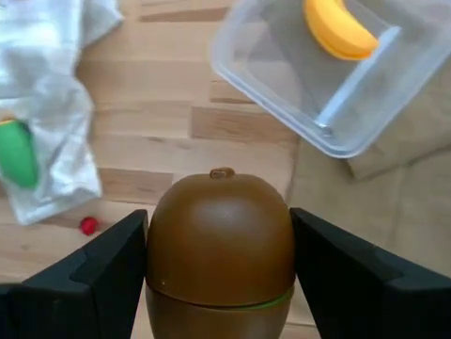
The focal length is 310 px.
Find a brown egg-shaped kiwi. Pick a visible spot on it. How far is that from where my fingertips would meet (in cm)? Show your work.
Where the fingertips would meet: pixel (221, 222), depth: about 10.9 cm
Brown egg-shaped kiwi: pixel (221, 234), depth: about 8.3 cm
Ahead = object depth - fingertip depth = 8.3 - 10.9 = -2.6 cm
Right of the fingertips: about -0.3 cm
Down from the fingertips: about -0.1 cm
Straight-line distance = sqrt(ahead^2 + right^2 + down^2) = sqrt((-2.6)^2 + (-0.3)^2 + (-0.1)^2) = 2.6 cm
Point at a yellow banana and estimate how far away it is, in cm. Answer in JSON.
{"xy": [344, 38], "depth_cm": 29.3}
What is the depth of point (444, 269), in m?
0.34
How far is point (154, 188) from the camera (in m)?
0.39
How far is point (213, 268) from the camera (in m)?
0.08
